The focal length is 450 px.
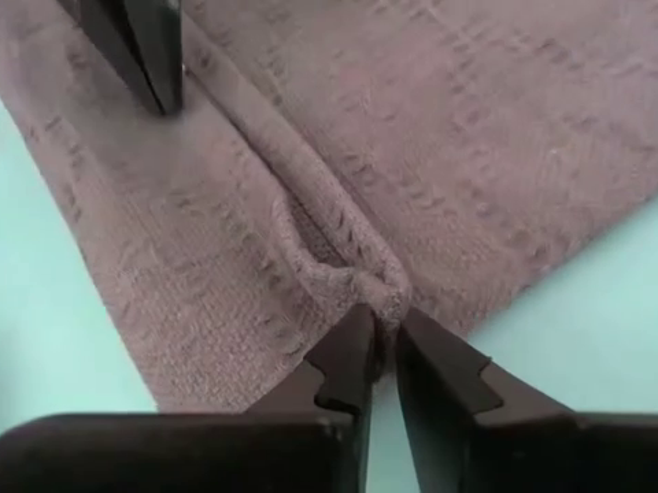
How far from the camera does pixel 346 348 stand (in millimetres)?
78

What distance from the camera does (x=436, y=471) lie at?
0.252ft

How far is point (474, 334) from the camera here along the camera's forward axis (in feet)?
0.437

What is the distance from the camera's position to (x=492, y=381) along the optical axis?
6.6 cm

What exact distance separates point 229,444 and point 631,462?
0.031 meters

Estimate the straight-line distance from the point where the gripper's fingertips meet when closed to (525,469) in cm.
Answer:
6.2

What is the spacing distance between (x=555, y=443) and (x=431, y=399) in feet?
0.120

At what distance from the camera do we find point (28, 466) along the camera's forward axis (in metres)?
0.035

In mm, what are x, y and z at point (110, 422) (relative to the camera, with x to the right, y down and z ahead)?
(-17, 14, 35)

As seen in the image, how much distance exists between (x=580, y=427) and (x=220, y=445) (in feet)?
0.101

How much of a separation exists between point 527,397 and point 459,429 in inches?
0.42

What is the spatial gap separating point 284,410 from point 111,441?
0.090ft

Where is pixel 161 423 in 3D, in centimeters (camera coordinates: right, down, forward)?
(-1.3, 1.4, 3.5)

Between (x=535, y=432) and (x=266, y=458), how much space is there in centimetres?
2.9

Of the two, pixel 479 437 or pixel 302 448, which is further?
pixel 479 437

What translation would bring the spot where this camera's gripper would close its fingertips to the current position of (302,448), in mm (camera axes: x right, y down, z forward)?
(-14, -3, -75)

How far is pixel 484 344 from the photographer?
0.132 m

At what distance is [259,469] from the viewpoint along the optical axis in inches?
1.36

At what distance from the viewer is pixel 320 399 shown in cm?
6.1

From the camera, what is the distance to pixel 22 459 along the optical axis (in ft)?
0.115

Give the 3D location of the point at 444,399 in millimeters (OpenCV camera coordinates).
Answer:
(18, 24, 70)
